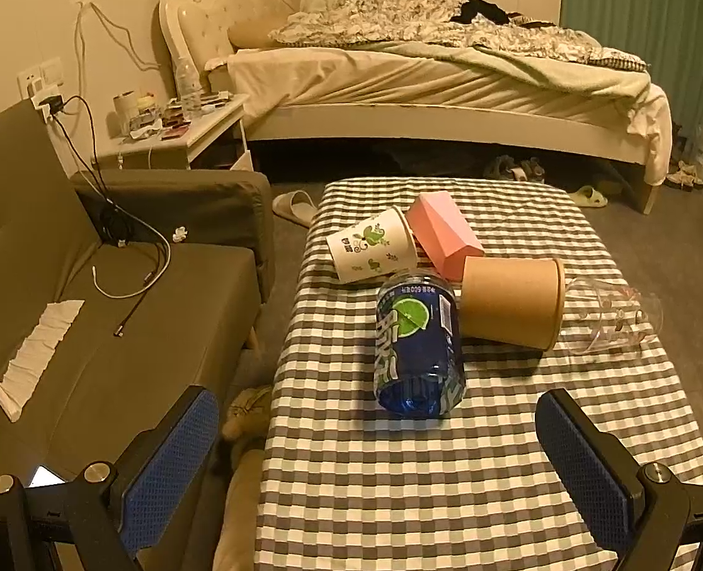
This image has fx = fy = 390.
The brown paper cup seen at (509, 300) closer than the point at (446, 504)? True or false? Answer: False.
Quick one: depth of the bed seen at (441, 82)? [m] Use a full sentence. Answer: The bed seen at (441, 82) sits 1.238 m from the camera.
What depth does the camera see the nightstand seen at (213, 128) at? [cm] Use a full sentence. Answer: In camera coordinates, the nightstand seen at (213, 128) has a depth of 108.8 cm.
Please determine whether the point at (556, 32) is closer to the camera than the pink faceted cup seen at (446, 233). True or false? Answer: False.
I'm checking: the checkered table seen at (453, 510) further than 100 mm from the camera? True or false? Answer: True.
